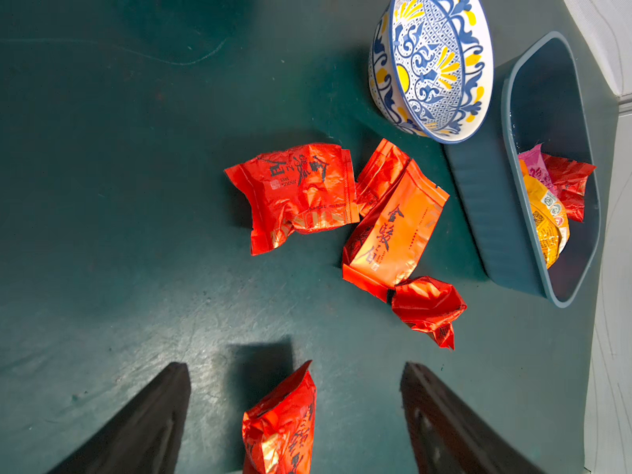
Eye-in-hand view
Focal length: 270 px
Input: Would pushing the pink sachet located at (531, 157) to the right, as seen from the camera, move it toward the orange sachet located at (383, 249)?
Output: no
Input: Which vertical edge of the picture, left or right, is furthest from the pink sachet located at (531, 157)?
Output: left
Input: Would the blue-and-yellow patterned bowl located at (431, 55) sit on the right once the photo is rotated through 180 degrees?
Output: no
